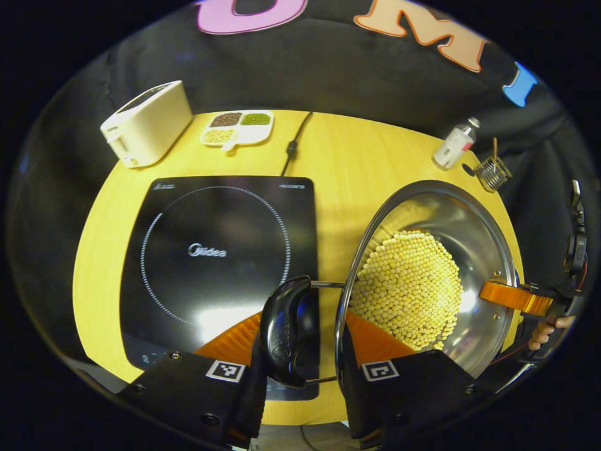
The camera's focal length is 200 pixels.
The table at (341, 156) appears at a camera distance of 0.400 m.
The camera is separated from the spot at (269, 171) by 0.363 m.
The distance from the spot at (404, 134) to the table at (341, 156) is 0.275 m.
